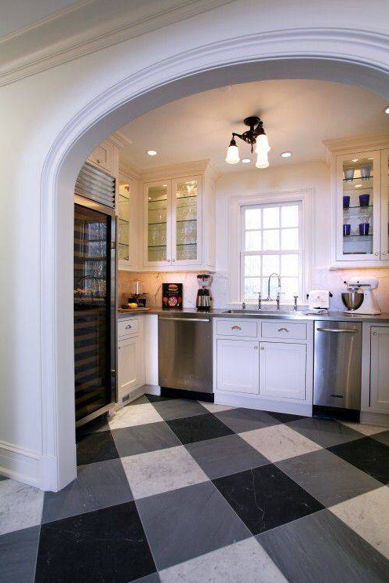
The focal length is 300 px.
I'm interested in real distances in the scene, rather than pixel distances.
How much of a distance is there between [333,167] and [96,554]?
139 inches

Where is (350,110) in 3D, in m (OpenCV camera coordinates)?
(1.29, -1.50, 2.45)

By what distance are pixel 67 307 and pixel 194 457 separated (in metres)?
1.36

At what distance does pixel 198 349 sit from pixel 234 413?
0.70 m

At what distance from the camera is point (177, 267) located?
358 centimetres

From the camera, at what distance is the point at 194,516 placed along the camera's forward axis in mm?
1544

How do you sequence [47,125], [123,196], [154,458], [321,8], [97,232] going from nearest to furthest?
1. [321,8]
2. [47,125]
3. [154,458]
4. [97,232]
5. [123,196]

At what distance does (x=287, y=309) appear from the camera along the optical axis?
347 centimetres

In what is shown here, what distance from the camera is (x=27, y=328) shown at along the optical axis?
5.89ft

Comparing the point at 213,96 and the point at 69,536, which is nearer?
the point at 69,536

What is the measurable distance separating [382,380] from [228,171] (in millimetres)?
2836

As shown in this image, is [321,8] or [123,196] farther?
[123,196]

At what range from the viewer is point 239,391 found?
2980mm

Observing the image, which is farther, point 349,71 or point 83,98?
point 83,98

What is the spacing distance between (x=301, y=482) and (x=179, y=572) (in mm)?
916

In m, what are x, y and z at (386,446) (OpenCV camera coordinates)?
(1.45, 1.17, 2.25)

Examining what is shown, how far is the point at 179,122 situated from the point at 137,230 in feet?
4.70

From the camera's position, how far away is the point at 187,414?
281 centimetres

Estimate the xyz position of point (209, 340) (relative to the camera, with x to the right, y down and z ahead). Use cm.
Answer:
(16, 51, 308)

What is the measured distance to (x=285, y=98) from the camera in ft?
7.48

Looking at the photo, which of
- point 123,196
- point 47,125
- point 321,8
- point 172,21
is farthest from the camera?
point 123,196

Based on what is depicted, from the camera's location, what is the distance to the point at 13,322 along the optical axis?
72.7 inches

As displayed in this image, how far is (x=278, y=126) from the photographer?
270cm
